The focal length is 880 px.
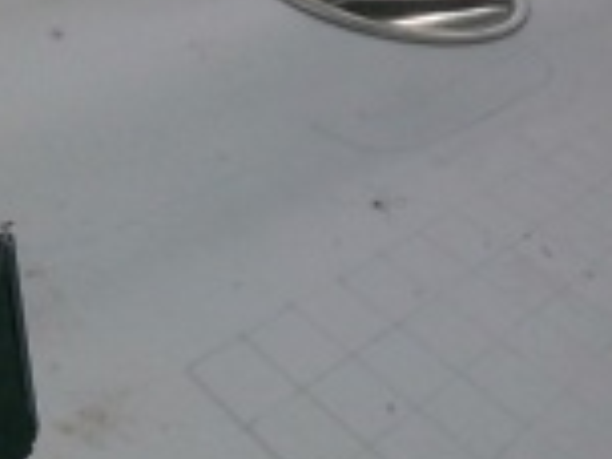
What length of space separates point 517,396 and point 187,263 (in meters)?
0.10

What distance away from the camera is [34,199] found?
0.910 ft

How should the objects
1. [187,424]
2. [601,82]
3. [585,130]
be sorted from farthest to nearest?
[601,82] > [585,130] > [187,424]

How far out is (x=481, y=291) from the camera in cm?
27.5

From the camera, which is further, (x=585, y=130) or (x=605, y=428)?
(x=585, y=130)

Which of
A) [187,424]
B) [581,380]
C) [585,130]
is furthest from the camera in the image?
[585,130]

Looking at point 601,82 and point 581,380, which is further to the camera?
point 601,82

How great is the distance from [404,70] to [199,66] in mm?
91

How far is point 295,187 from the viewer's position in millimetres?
304

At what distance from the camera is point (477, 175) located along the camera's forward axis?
32.8 centimetres

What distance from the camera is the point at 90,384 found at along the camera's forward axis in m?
0.22

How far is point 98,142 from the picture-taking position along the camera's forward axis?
30.7 centimetres

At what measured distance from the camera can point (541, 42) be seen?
43.3cm

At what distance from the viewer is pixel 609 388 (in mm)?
249

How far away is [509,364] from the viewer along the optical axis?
0.823 feet

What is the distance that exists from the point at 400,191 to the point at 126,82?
0.376 ft

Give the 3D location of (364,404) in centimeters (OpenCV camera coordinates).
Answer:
(1.6, 4.6, 23.1)

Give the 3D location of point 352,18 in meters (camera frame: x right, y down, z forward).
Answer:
(0.022, -0.099, 0.410)

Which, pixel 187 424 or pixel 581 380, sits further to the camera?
pixel 581 380

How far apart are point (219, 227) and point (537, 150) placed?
14.3 centimetres

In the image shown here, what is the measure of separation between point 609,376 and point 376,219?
9.2 cm

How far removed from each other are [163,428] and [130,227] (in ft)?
0.26

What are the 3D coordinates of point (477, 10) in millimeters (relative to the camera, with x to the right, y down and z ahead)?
(88, -112, 440)
